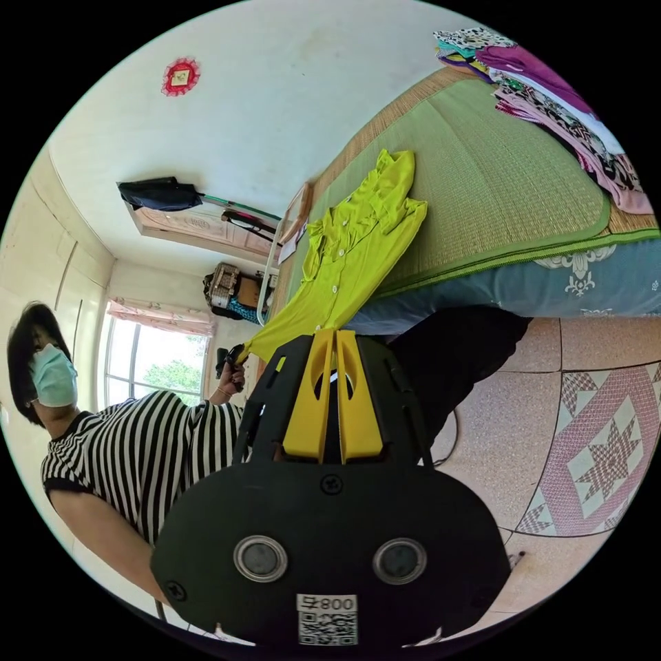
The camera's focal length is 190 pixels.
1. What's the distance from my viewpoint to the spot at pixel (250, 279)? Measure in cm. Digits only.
268.8
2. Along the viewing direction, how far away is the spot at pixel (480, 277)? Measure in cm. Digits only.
23.4
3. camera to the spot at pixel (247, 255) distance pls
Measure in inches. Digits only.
89.8
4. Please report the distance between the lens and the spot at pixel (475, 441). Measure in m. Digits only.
0.585
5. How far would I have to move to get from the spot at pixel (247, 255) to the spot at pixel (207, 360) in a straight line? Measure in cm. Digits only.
192.5
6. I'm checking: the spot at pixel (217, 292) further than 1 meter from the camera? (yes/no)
yes
